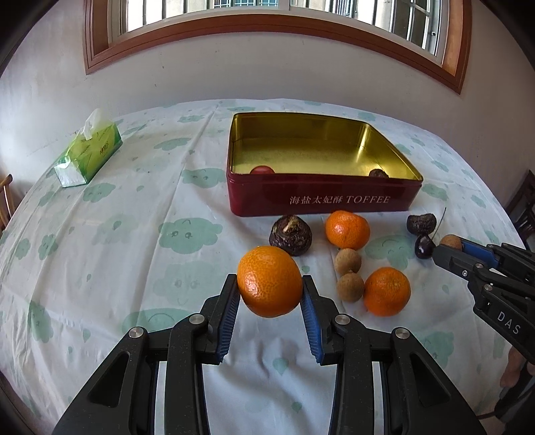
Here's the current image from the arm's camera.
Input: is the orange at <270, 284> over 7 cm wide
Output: no
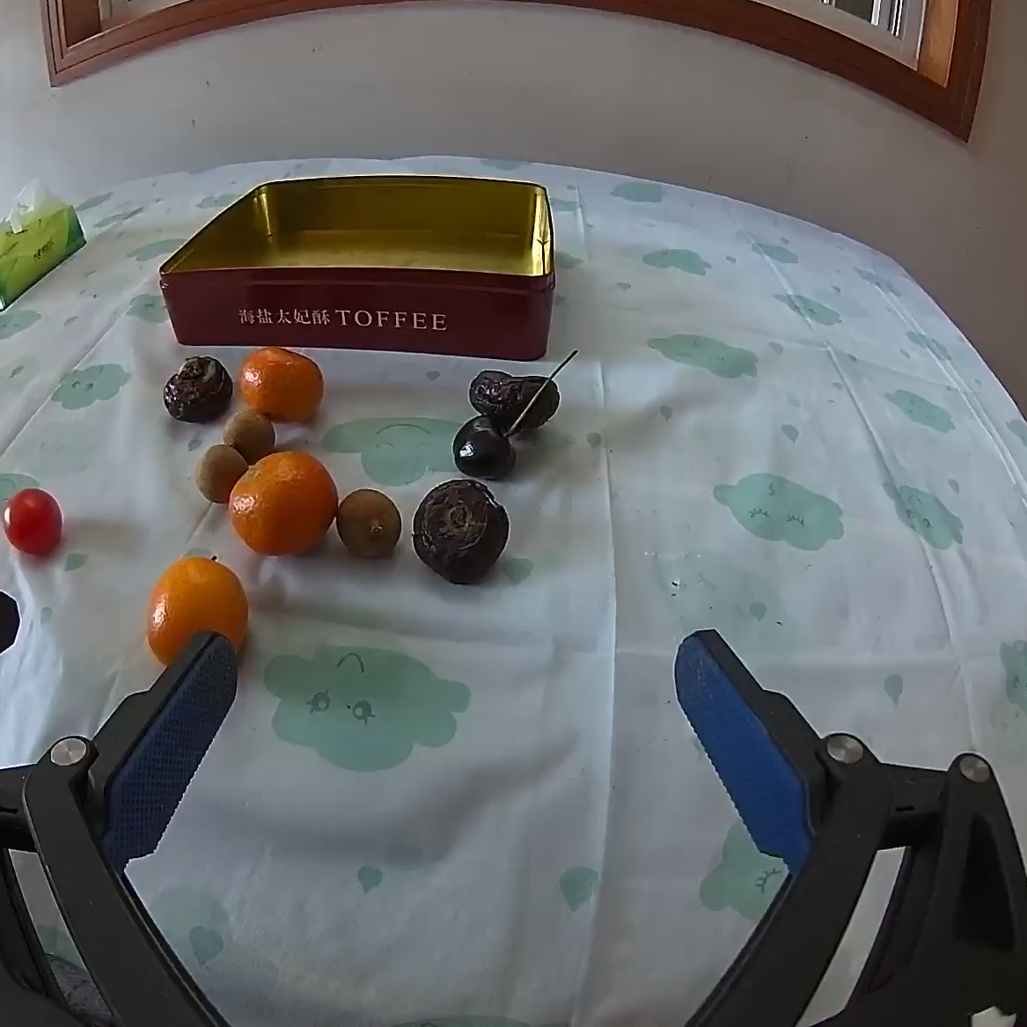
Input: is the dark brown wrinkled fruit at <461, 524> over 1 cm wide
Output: yes
